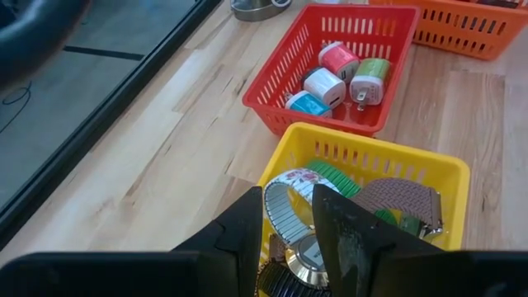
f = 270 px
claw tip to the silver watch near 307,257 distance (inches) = 2.6
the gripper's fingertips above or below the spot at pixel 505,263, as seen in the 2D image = above
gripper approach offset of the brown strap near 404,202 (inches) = 1.1
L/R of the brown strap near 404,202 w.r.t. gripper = right
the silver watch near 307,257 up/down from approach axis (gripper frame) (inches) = down 2.3
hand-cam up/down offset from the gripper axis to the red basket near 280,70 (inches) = up 1.6
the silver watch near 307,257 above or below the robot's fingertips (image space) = below
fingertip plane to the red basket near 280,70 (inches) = 7.0
